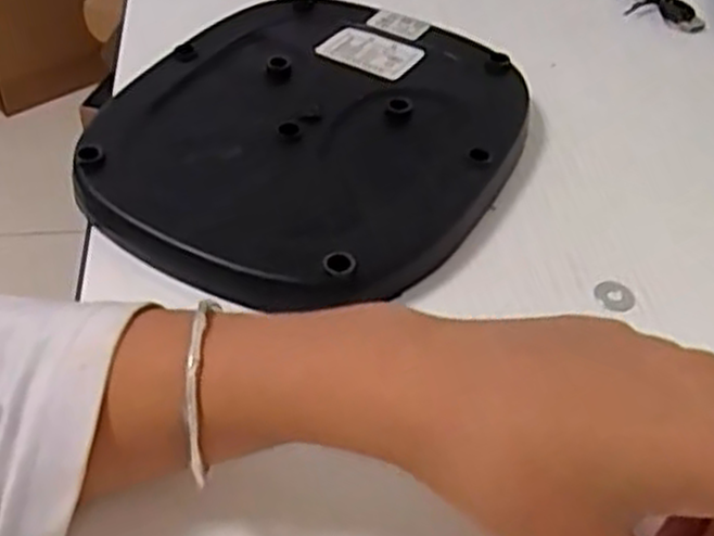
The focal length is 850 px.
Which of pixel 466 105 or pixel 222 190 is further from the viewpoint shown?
pixel 466 105

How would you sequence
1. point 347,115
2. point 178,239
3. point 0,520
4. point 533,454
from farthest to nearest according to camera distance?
point 347,115, point 178,239, point 0,520, point 533,454

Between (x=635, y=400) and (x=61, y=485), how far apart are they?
157 mm

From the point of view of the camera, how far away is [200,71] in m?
0.435

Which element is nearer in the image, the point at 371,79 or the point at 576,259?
the point at 576,259

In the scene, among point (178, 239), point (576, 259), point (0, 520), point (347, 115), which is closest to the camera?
point (0, 520)

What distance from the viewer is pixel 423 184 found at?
1.224ft

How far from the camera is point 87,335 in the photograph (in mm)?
251

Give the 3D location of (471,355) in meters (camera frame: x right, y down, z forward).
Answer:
(0.030, 0.023, 0.227)

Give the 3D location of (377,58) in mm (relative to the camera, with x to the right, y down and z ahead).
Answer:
(10, -111, 445)

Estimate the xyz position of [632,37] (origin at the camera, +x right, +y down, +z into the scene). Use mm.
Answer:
(167, -141, 523)

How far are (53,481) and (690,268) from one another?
0.907ft

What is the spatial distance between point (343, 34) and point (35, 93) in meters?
1.260

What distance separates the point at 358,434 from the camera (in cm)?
21.9

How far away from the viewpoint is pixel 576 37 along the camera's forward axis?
519mm

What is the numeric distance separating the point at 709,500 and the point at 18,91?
1.569m

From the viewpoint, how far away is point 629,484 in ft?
0.708

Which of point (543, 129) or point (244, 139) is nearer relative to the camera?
point (244, 139)

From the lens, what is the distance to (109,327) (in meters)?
0.253

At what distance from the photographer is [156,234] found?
344mm

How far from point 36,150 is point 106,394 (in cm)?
147.3

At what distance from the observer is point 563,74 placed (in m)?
0.480

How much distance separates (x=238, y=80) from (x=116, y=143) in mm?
81
